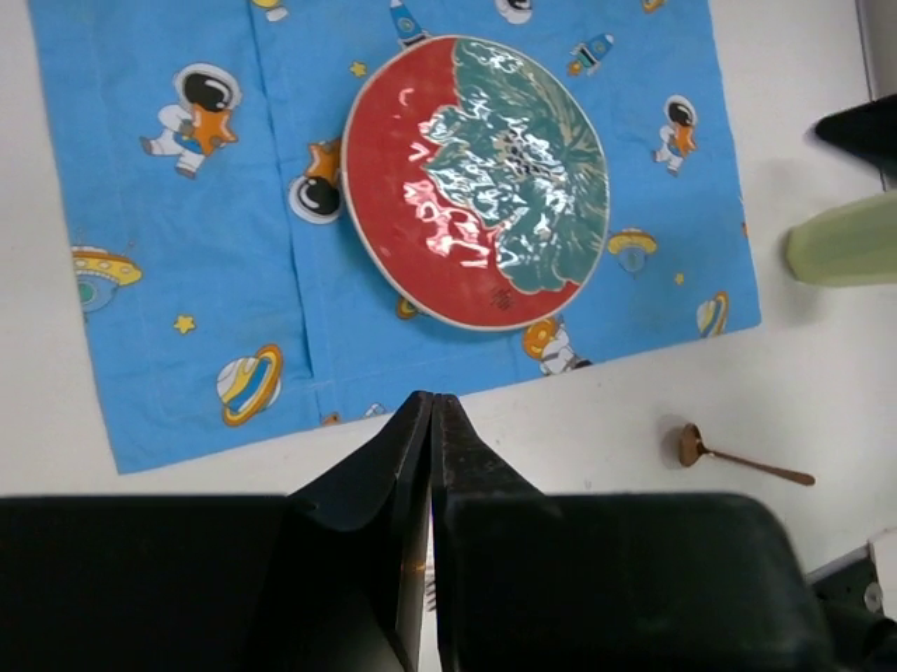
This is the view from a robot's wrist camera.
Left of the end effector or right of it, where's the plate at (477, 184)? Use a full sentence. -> To center on the plate at (477, 184), the arm must translate right.
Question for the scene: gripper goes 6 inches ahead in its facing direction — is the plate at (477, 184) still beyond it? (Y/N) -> Y
